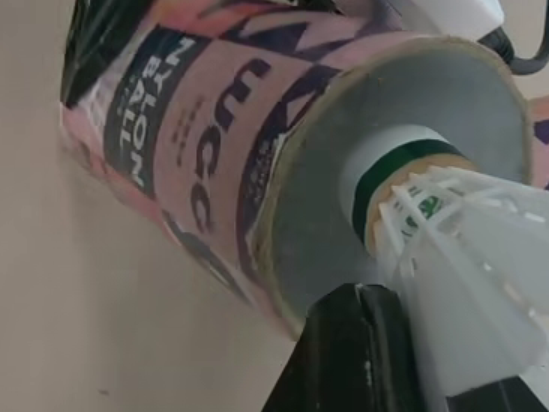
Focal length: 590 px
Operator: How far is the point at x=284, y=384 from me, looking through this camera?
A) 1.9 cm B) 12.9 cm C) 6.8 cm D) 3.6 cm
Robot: C
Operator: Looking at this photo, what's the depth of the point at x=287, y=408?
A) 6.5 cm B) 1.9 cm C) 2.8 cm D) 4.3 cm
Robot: A
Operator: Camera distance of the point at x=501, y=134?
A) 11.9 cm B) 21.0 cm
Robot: A
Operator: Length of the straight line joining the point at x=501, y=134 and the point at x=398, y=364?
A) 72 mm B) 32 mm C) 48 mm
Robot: A
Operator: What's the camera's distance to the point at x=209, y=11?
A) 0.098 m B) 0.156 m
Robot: B
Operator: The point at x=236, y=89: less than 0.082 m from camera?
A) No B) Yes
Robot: A
